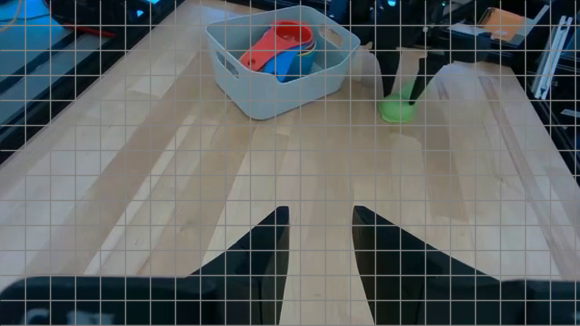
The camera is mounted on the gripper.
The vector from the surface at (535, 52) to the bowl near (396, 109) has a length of 40 cm.
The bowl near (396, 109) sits 45 cm from the camera.
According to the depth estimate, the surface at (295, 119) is 43 cm from the camera.
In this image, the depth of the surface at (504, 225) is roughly 36 cm.
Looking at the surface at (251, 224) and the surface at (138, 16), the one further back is the surface at (138, 16).
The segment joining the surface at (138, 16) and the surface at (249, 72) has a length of 32 cm.
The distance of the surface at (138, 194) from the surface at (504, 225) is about 43 cm.
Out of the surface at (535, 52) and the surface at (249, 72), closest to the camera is the surface at (249, 72).
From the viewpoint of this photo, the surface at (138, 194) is 31 cm away.
